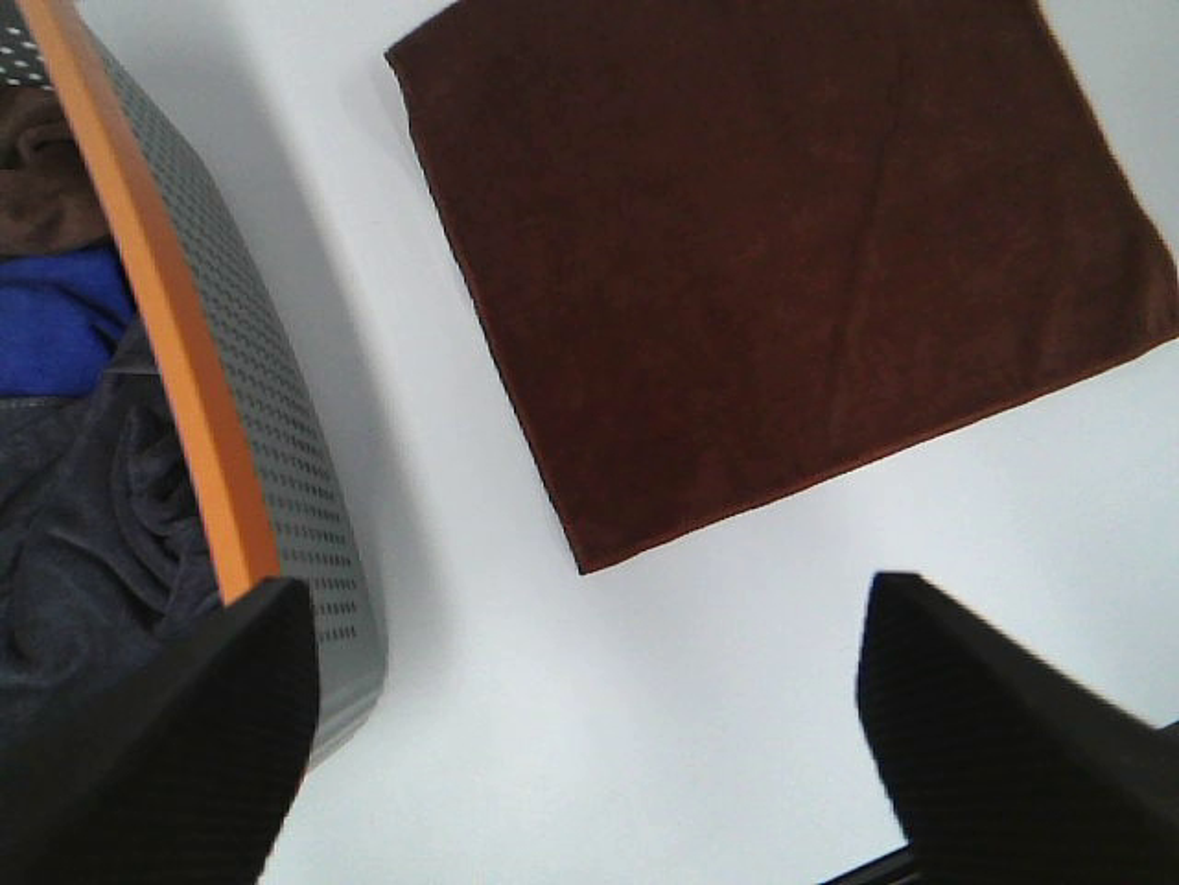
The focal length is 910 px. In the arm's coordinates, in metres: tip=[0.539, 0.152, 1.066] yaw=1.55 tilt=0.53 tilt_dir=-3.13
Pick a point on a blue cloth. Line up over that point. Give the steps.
Blue cloth: pixel (67, 308)
Where the gripper would land: (585, 581)
Error right in the picture ≈ -0.236 m
Error up in the picture ≈ 0.120 m
Picture right, in the arm's axes = (cos(yaw), sin(yaw)) = (cos(1.55), sin(1.55)) = (0.021, 1.000)
Picture up, in the arm's axes = (-sin(yaw), cos(yaw)) = (-1.000, 0.021)
Move = error right × picture right + error up × picture up = -0.236 × (0.021, 1.000) + 0.120 × (-1.000, 0.021) = (-0.125, -0.233) m
Goal = tip + move = (0.539, 0.152) + (-0.125, -0.233) = (0.414, -0.081) m
Length of the move = √((-0.125)² + (-0.233)²) = 0.264 m
Lined up to begin with (within 0.02 m)? 0.264 ≥ 0.02, so no
